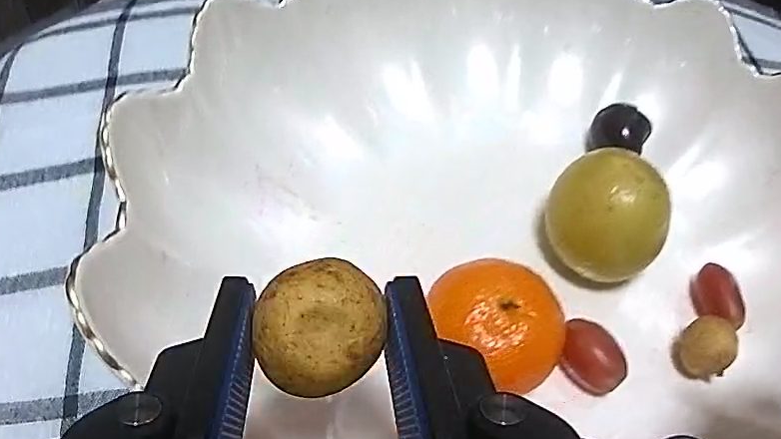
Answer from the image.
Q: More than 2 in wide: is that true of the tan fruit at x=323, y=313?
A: Nope.
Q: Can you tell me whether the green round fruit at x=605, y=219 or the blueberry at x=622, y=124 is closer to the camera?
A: The green round fruit.
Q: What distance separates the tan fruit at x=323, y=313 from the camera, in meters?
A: 0.104 m.
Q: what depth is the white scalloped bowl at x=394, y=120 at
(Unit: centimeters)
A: 26.1 cm.
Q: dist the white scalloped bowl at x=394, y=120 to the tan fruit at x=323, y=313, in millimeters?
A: 165 mm.
